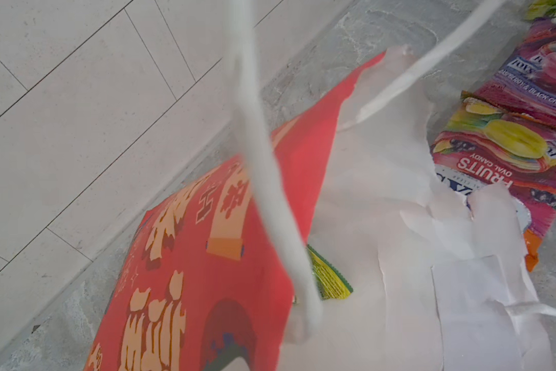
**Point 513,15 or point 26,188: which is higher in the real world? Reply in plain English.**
Point 26,188 is higher.

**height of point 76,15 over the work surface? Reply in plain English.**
It's 21.6 cm up.

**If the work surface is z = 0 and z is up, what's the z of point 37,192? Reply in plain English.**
Its height is 10.9 cm.

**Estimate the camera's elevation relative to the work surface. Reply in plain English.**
It's 33.1 cm up.

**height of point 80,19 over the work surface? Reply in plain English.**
It's 21.2 cm up.

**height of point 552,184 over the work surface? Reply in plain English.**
Its height is 2.4 cm.

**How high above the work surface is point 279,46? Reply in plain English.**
Its height is 1.9 cm.

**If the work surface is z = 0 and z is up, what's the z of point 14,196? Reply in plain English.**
Its height is 12.4 cm.

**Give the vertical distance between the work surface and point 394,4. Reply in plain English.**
Its height is 0.0 cm.

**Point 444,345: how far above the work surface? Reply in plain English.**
Its height is 1.9 cm.

